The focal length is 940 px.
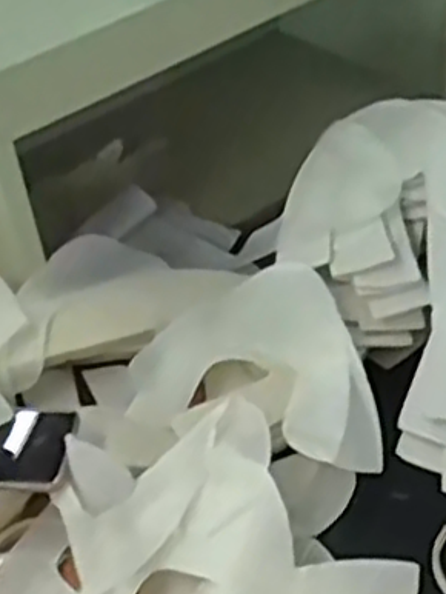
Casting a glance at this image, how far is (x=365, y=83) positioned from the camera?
49.14 inches

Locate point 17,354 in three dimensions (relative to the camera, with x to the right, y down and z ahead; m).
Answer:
(-0.172, 0.048, 0.788)

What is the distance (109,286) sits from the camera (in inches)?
33.08

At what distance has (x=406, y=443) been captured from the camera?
74.4 cm

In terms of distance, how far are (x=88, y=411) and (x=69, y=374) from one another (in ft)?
0.172

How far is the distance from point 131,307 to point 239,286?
0.100 m

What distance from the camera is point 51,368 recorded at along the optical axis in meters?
0.825

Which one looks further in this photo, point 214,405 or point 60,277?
point 60,277

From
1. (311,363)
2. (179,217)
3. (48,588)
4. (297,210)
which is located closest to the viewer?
(48,588)

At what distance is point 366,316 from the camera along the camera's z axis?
2.585 ft

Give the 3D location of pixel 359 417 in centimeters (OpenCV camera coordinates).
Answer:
(10.6, 9.4, 73.5)

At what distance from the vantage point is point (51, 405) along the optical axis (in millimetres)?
817

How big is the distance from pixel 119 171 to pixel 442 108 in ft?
1.150

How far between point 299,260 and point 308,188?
7.7 centimetres

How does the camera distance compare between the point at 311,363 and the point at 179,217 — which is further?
the point at 179,217

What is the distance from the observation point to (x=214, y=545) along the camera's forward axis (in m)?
0.675

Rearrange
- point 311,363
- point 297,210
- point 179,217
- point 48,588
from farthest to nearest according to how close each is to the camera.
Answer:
point 179,217 > point 297,210 > point 311,363 > point 48,588

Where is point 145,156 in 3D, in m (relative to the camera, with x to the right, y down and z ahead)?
(-0.087, -0.157, 1.058)

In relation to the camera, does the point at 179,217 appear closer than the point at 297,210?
No

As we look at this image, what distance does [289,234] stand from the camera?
827 millimetres

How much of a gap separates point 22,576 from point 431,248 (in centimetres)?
42.6

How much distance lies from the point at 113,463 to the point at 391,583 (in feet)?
0.714

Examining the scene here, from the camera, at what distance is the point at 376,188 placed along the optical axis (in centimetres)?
82.3
